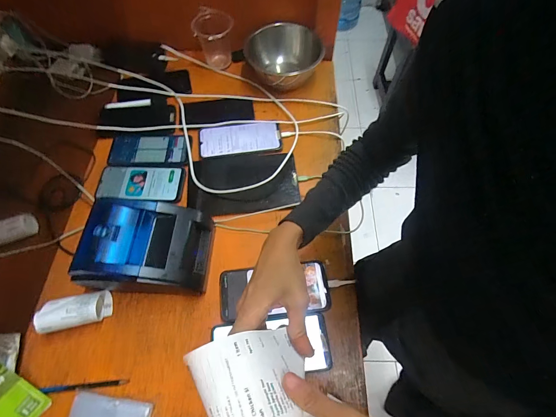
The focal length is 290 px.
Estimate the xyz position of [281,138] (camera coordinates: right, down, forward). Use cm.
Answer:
(0.7, -14.6, 61.2)

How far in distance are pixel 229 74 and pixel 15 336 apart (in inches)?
25.53

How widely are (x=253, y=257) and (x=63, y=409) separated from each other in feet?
1.099

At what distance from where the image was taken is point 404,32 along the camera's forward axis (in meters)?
1.394

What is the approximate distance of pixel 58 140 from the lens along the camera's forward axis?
23.85 inches

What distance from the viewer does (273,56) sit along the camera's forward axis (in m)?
0.696

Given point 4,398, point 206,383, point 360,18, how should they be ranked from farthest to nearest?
1. point 360,18
2. point 4,398
3. point 206,383

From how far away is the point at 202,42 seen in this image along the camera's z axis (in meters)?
0.699

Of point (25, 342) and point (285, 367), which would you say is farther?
point (25, 342)

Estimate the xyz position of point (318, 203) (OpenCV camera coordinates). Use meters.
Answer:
(0.049, -0.006, 0.354)

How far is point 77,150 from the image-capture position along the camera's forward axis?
0.625m

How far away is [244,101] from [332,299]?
0.462 m

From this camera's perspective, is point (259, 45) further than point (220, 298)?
Yes

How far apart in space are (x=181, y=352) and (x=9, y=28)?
85.1 cm

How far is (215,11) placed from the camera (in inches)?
26.22

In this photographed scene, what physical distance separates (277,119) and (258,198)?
0.199 meters

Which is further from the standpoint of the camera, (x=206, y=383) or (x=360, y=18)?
(x=360, y=18)

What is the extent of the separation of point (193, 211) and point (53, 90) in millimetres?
507

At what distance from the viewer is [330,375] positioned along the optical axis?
16.71 inches

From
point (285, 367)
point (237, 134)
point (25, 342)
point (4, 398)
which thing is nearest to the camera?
point (285, 367)

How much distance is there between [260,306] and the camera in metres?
0.287

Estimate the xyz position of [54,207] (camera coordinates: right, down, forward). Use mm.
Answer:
(-437, -1, 575)

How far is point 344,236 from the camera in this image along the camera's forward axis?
0.521 m
